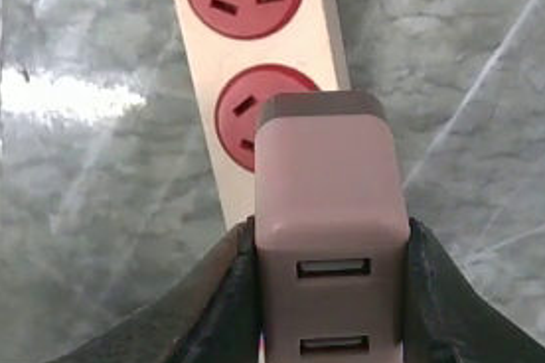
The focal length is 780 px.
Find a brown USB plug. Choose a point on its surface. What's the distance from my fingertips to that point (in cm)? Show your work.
Where the fingertips would meet: at (332, 242), depth: about 14.9 cm
Brown USB plug: at (330, 210), depth: about 12.9 cm
Ahead = object depth - fingertip depth = 12.9 - 14.9 = -2.0 cm
Right of the fingertips: about 0.0 cm
Down from the fingertips: about -0.8 cm
Distance = sqrt(ahead^2 + right^2 + down^2) = sqrt((-2.0)^2 + 0.0^2 + (-0.8)^2) = 2.2 cm
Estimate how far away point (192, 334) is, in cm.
9.1
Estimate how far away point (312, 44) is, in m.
0.238
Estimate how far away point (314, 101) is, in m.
0.156
